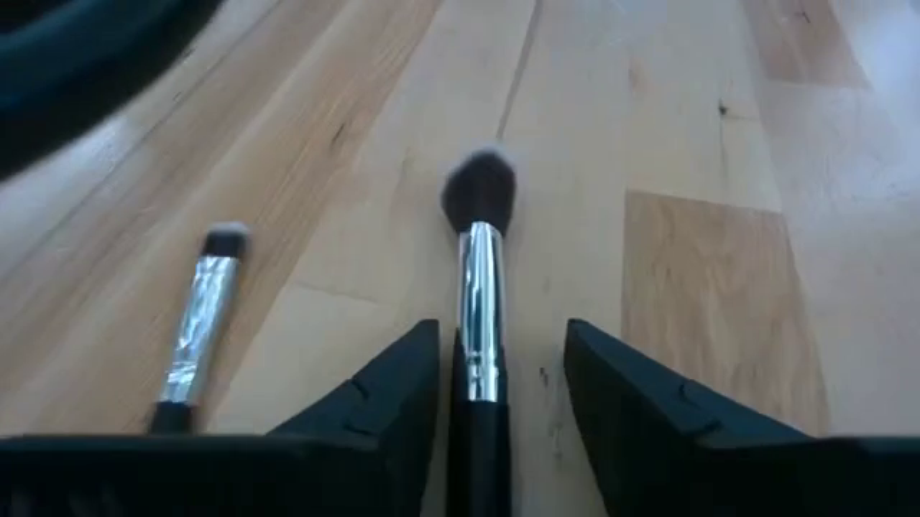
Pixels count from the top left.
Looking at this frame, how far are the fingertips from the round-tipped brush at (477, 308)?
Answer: 1.5 centimeters
